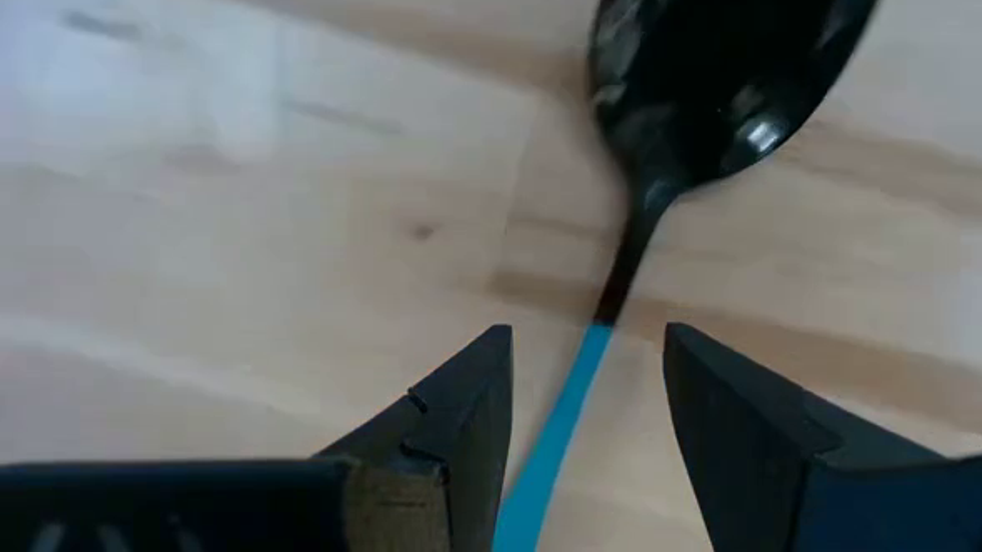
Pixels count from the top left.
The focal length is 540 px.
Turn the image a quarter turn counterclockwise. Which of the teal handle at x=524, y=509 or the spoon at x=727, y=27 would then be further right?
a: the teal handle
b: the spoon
a
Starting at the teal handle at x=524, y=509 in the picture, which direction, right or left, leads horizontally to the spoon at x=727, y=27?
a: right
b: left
a
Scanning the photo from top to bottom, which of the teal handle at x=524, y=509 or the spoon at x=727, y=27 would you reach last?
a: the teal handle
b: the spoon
a
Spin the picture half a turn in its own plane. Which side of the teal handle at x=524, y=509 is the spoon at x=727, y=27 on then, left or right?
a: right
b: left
b
